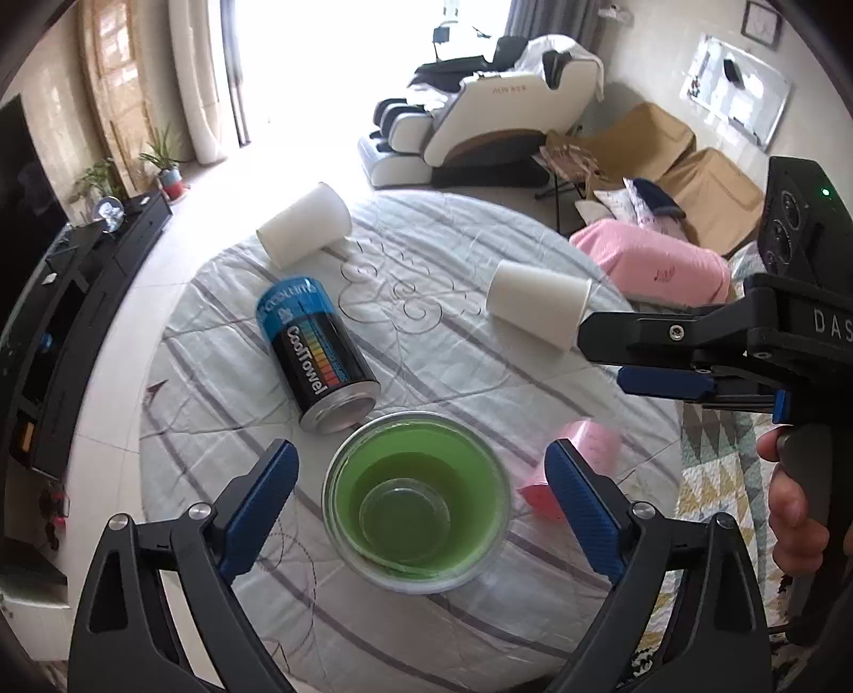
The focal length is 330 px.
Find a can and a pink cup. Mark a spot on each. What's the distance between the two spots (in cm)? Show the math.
Can: pixel (315, 352), depth ~ 21.1 cm
Pink cup: pixel (598, 446), depth ~ 19.9 cm
Difference in the image plane ~ 20.5 cm
Depth difference = 21.1 - 19.9 = 1.2 cm
Total distance = sqrt(difference in the image plane**2 + depth difference**2) = sqrt(20.5**2 + 1.2**2) = 20.5 cm
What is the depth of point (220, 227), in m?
1.415
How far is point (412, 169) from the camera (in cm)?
158.1
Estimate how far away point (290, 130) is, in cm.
211.9
